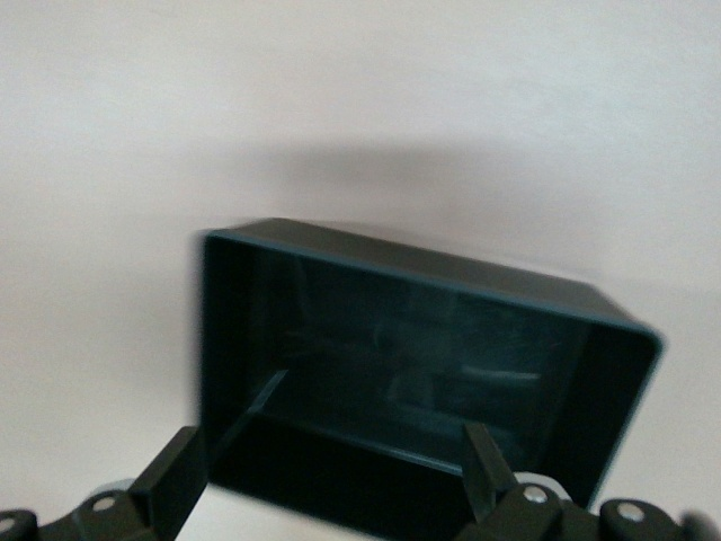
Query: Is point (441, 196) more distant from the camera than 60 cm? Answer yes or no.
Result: No.
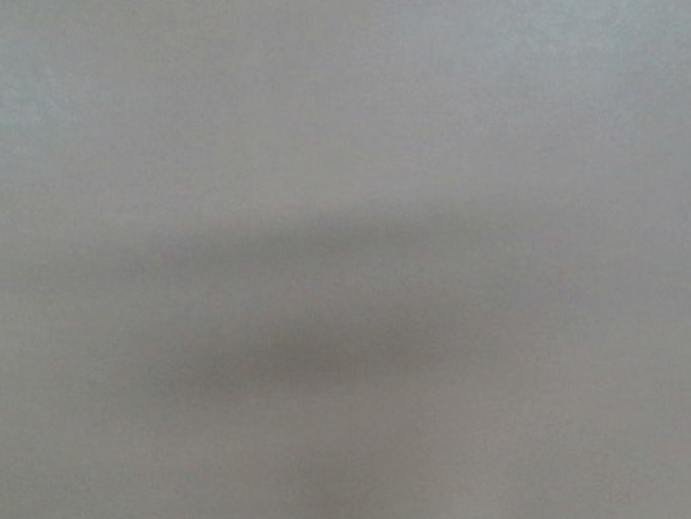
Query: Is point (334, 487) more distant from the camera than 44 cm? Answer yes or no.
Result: Yes.
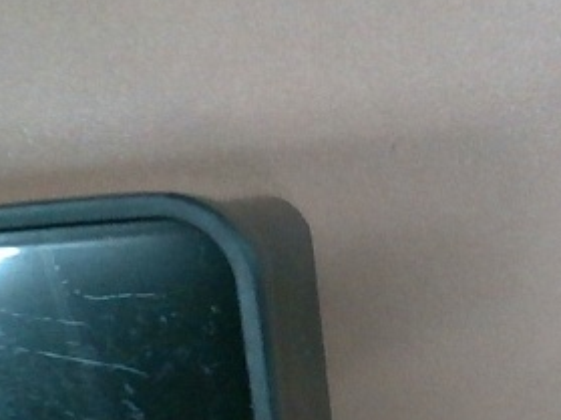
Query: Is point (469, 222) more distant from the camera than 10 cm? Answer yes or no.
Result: Yes.
